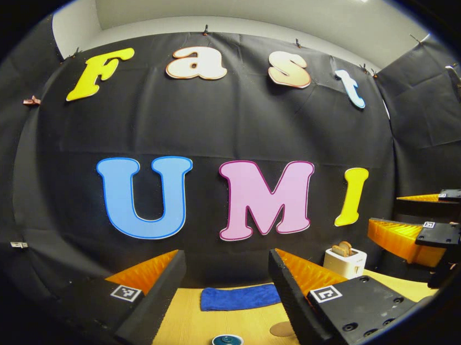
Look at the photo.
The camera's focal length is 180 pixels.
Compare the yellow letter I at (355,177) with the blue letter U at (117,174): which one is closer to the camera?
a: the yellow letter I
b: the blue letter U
b
